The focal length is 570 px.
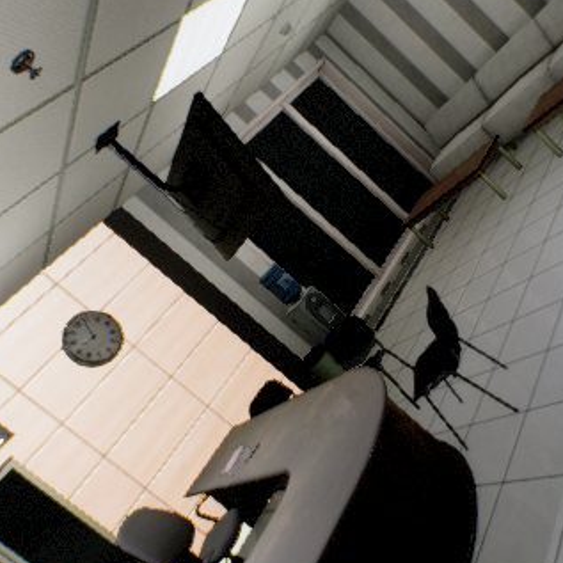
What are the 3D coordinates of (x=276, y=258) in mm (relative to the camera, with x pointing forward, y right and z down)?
(7460, -31, -308)

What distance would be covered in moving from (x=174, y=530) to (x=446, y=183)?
17.0 feet

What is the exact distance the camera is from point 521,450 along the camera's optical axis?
3.10m

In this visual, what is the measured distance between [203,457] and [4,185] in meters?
3.41

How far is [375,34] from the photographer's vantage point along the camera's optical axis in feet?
28.7

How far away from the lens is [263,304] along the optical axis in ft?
22.7

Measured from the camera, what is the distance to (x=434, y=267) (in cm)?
706

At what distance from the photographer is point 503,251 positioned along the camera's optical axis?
5.47 metres

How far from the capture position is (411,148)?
914 centimetres

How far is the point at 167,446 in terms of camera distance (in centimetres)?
586

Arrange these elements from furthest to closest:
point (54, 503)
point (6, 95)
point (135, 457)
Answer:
1. point (135, 457)
2. point (54, 503)
3. point (6, 95)

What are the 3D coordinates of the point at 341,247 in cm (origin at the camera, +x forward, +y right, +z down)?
(797, 89, -48)

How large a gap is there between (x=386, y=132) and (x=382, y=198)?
1.33m

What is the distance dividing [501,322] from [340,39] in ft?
21.1

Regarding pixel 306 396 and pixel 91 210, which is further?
pixel 91 210

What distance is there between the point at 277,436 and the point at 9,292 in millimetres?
2972

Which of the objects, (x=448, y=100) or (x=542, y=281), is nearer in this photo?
(x=542, y=281)

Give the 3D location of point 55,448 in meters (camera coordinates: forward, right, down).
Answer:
(5.46, -2.05, 1.54)

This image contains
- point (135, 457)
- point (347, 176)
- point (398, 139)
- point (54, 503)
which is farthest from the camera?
point (398, 139)

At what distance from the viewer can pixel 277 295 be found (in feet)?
22.0

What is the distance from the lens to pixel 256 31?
19.0 ft

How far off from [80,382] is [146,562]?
199 cm

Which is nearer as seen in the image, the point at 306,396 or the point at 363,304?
the point at 306,396
